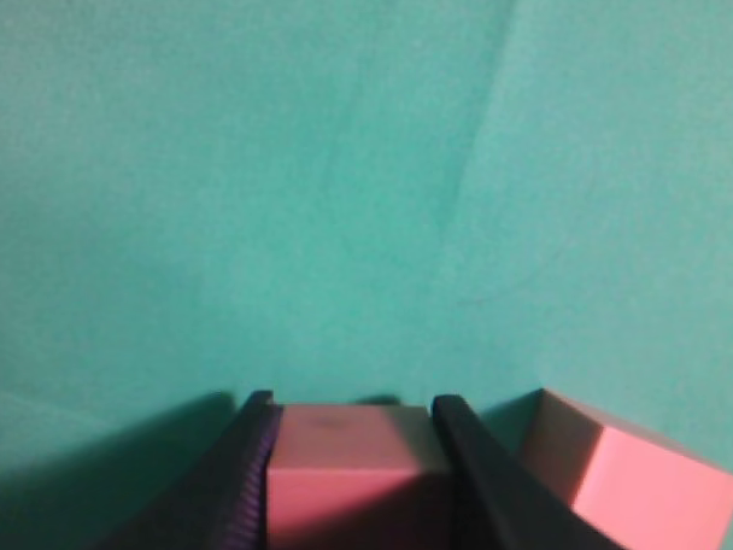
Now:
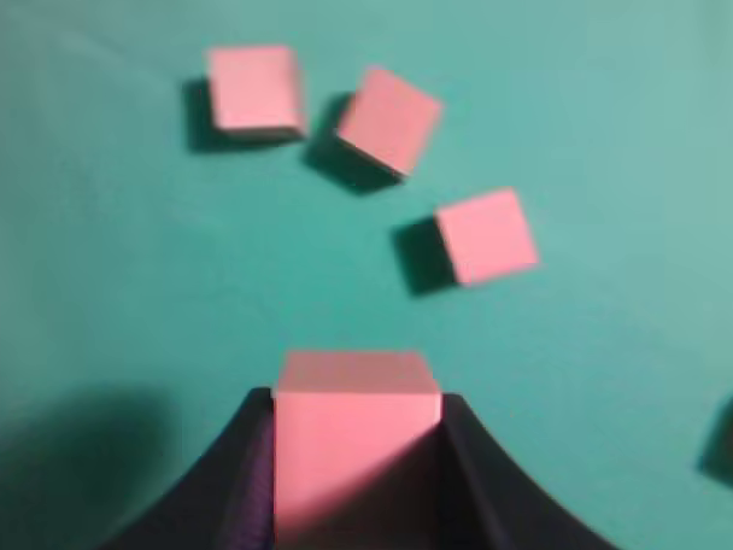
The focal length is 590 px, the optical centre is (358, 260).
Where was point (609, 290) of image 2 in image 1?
out of view
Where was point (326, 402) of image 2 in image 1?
moved
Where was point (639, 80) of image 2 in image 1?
out of view
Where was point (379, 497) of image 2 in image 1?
moved
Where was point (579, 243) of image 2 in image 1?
out of view
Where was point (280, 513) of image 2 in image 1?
moved
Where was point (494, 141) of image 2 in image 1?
out of view
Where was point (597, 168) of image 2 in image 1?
out of view
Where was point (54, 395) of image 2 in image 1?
out of view
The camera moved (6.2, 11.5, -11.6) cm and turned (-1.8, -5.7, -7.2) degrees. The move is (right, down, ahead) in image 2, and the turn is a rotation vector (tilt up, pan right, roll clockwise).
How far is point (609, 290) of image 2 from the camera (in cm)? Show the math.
Match in image 1: out of view, so can't triangulate
Depth ≈ 25.2 cm
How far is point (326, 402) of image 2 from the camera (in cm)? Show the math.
Match in image 1: it moved, so can't triangulate
Depth ≈ 10.3 cm
